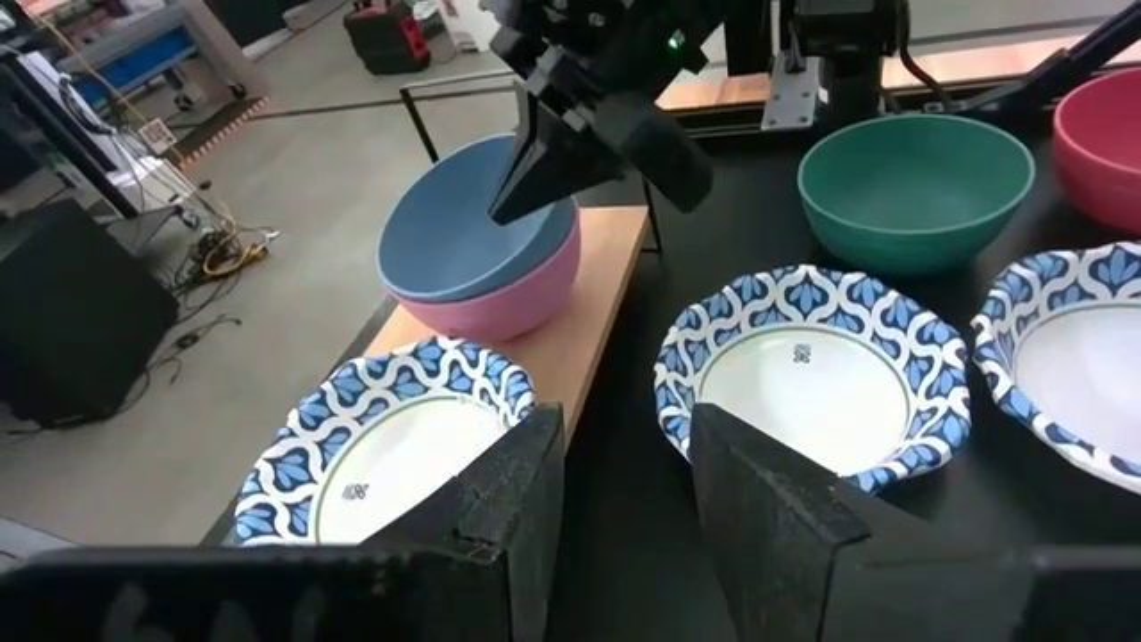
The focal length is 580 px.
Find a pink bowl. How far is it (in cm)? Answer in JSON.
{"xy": [492, 318], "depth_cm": 37.7}
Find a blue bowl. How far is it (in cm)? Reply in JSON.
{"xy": [453, 255], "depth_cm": 44.1}
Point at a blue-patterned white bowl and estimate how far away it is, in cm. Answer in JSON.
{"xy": [838, 357], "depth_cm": 39.9}
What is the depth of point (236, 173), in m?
3.45
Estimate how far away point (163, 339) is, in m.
2.34
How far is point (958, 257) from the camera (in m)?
0.38
